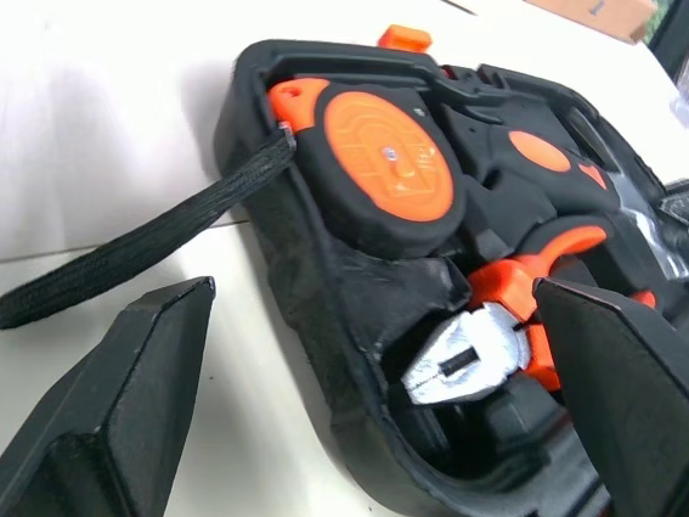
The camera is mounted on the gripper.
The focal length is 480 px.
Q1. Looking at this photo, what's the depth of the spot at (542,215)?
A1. ~7.1 in.

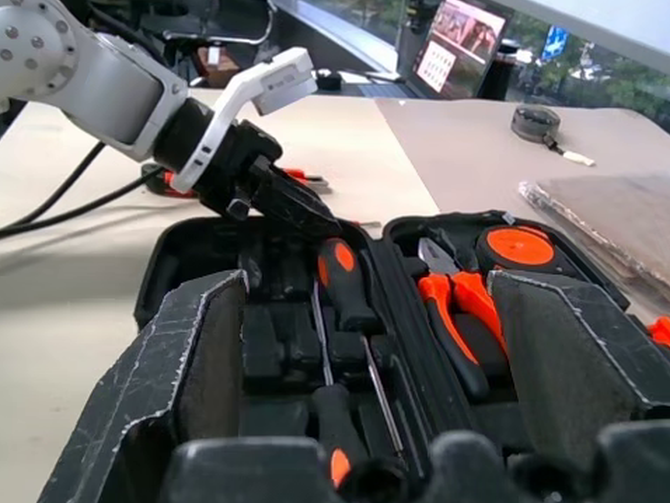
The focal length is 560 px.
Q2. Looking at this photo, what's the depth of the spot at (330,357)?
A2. ~11.2 in.

